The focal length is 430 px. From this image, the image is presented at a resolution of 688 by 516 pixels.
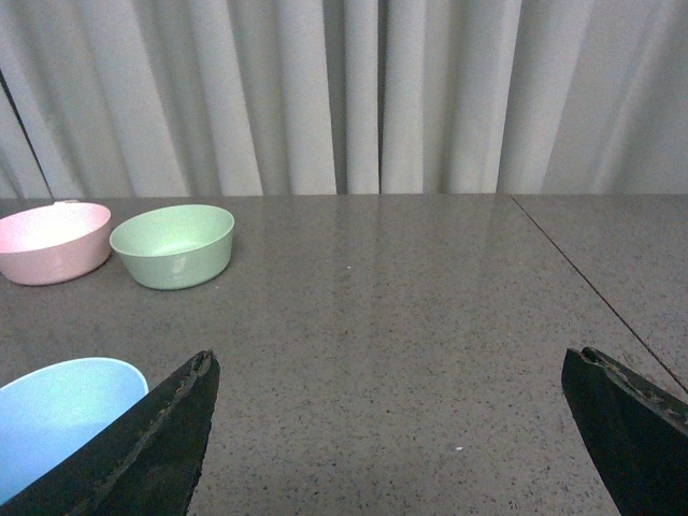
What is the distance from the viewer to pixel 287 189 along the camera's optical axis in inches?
26.40

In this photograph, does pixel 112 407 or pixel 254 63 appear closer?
pixel 112 407

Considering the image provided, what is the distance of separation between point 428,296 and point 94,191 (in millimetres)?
558

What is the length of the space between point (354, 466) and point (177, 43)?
1.874 ft

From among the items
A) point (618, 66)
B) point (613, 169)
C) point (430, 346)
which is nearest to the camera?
point (430, 346)

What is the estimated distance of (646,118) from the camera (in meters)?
0.61

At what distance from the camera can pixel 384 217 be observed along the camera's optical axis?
0.56 meters

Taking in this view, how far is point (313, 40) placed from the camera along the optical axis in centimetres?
53.9

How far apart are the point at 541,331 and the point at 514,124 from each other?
1.206ft

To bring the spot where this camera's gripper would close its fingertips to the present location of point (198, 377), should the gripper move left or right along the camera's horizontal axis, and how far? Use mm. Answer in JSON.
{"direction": "left", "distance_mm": 38}

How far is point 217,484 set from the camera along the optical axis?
24.1 centimetres

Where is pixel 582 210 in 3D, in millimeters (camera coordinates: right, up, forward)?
(323, 72, 577)

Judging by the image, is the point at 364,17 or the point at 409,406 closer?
the point at 409,406

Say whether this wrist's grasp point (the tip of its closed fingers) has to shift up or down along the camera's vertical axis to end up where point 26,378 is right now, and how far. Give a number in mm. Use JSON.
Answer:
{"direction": "down", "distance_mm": 31}

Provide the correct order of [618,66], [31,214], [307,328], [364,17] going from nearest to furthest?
1. [307,328]
2. [31,214]
3. [364,17]
4. [618,66]

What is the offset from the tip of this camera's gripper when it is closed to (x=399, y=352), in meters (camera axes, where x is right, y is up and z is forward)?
(0.035, -0.047, 0.235)

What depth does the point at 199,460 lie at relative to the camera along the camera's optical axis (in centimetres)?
8.8

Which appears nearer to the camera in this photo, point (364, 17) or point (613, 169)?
point (364, 17)

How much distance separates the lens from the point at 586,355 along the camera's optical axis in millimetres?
93

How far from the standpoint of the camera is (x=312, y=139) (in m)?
0.61

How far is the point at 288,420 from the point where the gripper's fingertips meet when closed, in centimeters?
20.0

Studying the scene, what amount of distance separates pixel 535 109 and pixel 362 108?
237mm

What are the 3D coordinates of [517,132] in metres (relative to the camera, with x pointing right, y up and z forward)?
(0.248, 0.186, 0.609)

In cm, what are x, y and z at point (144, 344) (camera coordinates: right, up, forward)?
(-16.1, -6.6, 34.4)

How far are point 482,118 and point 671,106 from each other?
0.858 feet

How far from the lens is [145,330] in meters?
0.36

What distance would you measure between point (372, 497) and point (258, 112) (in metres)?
0.53
